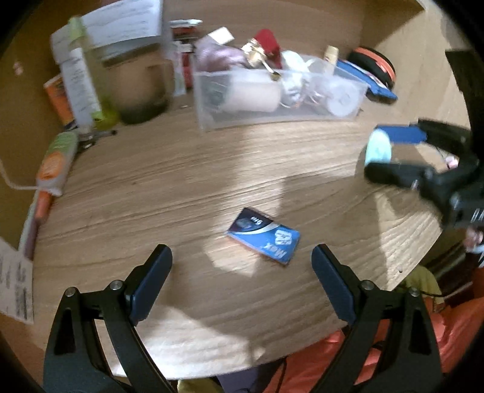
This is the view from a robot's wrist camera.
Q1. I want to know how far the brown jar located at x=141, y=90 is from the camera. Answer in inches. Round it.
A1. Close to 8 in.

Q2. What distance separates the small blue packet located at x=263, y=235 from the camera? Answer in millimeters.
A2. I'd say 126 mm.

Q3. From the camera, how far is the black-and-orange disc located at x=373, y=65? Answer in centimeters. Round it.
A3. It's about 30 cm away.

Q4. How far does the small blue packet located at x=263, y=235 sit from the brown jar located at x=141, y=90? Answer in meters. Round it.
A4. 0.24 m or so.

